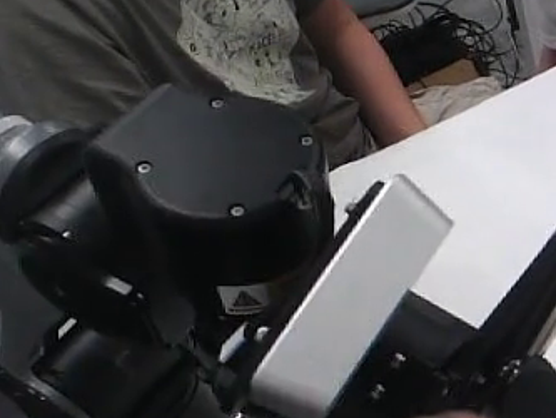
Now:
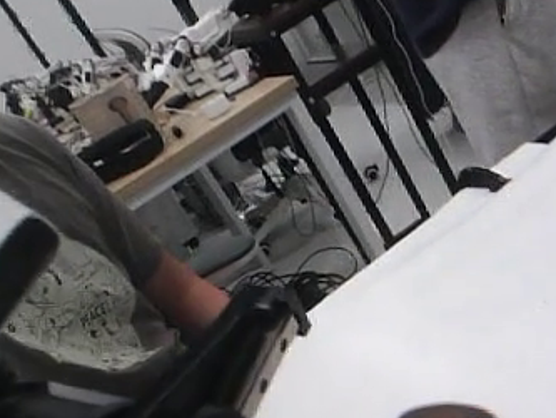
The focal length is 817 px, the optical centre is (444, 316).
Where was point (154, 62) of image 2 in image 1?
out of view
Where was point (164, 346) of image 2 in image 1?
[318, 90]
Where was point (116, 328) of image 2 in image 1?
[276, 60]
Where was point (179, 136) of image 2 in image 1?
out of view
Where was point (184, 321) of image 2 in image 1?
[335, 62]
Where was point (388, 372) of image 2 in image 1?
[531, 208]
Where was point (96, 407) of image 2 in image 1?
moved
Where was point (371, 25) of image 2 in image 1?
out of view
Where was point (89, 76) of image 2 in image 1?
out of view
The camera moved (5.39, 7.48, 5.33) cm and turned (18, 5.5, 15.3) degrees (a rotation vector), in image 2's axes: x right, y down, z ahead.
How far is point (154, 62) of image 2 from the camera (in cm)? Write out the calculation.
Match in image 1: out of view, so can't triangulate
Depth by eye: about 191.4 cm
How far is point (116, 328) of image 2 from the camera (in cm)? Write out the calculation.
Match in image 1: (276, 60)
Lens distortion: small
With the camera's turn undone = (276, 60) rotated by (-18, -5.5, -15.3) degrees = (173, 381)
Parallax in x = 173 - 116 = 57 px
Pixels from centre = 173 - 444 = -271 px
Depth = (focal length * move right - pixels from centre * move ahead) / parallax = (817 * 5.39 - (-271) * 5.33) / 57 = (4403.63 - (-1444.43)) / 57 = 5848.06 / 57 = 102.6 cm
